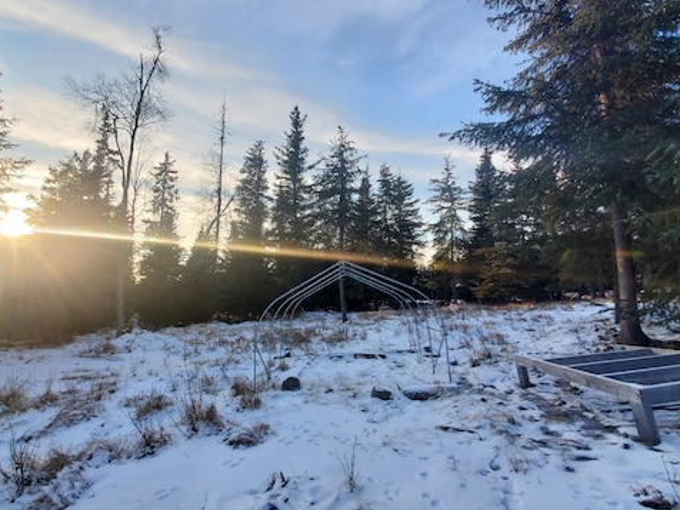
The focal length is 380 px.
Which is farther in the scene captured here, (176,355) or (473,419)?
(176,355)

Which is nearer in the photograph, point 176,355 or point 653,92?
point 653,92

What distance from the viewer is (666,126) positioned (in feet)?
23.8

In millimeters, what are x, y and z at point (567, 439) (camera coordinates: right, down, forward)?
(2535, 2065, 4544)

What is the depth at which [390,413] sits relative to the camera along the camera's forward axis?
5.60 metres

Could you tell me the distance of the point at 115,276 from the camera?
18.6 m

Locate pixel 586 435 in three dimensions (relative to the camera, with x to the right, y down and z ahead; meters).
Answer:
(2.80, 2.06, 4.65)

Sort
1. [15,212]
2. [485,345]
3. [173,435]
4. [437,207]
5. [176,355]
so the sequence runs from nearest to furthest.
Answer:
1. [173,435]
2. [485,345]
3. [176,355]
4. [15,212]
5. [437,207]

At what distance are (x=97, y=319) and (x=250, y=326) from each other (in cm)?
755

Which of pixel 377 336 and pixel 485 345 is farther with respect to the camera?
pixel 377 336

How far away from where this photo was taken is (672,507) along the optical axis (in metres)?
3.13

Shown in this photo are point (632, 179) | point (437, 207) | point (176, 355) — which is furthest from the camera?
point (437, 207)

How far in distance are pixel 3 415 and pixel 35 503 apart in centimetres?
393

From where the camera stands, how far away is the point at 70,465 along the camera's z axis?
411cm

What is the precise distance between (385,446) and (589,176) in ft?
23.3

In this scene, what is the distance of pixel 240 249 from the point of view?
82.0 ft

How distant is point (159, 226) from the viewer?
28.3m

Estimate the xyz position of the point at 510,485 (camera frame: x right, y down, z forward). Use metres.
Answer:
(1.52, 2.07, 3.62)

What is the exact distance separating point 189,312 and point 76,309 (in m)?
9.02

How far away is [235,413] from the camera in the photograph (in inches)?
225

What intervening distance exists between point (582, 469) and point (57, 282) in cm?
1847

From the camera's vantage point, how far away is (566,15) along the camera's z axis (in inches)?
356

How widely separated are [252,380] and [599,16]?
32.3 feet
